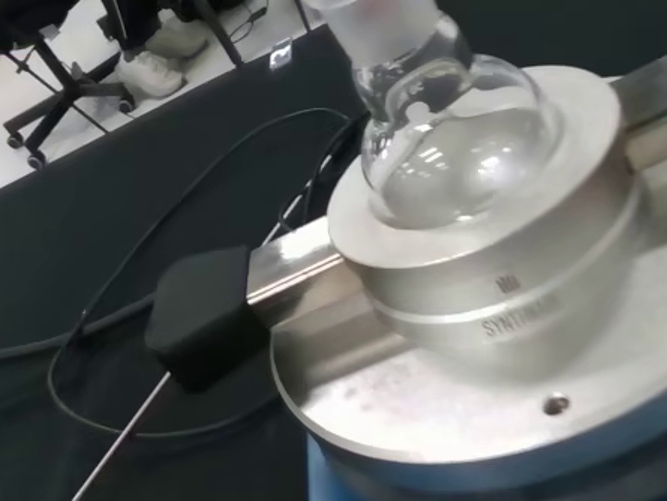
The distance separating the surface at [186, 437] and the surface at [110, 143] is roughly 405 millimetres.
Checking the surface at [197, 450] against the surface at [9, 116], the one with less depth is the surface at [197, 450].
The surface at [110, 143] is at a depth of 751 millimetres.
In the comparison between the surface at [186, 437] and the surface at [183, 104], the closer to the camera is the surface at [186, 437].
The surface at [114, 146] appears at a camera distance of 739 millimetres.
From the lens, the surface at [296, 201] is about 518 millimetres away.
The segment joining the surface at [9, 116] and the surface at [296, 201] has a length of 2832 millimetres.
